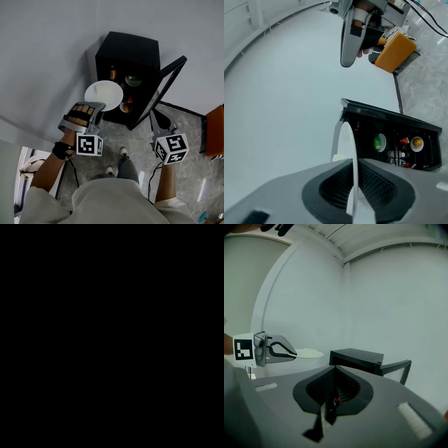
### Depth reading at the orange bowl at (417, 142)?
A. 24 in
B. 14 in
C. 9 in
A

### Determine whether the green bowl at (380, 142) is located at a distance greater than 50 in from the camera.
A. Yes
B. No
B

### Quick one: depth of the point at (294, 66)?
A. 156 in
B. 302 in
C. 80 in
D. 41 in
D

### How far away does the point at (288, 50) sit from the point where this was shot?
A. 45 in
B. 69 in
A

